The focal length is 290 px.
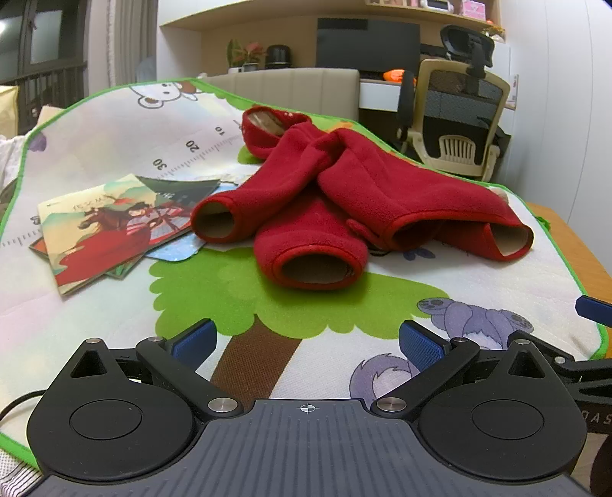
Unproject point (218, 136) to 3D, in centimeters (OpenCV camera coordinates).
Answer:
(-22.6, -29.9, 66.6)

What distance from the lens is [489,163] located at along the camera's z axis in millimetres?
1115

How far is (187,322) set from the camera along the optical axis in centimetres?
20.6

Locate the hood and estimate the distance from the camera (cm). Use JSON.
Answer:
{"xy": [267, 126], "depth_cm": 63.9}

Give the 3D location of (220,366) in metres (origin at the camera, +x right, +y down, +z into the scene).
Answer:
(-0.056, 0.074, 0.171)

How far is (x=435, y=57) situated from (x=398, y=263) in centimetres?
200.0

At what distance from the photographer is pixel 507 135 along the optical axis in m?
1.235

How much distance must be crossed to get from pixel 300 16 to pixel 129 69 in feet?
5.522

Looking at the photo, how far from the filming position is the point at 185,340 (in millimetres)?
103

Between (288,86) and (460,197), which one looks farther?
(288,86)

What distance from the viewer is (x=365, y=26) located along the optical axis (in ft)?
4.816

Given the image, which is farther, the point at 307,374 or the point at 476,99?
the point at 476,99

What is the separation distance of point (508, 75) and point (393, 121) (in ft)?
2.824

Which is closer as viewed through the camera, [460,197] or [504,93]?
[460,197]

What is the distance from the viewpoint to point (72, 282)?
225mm

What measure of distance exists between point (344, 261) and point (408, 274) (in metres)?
0.071

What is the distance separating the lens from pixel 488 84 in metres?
0.896

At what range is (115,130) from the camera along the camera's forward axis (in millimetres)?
484
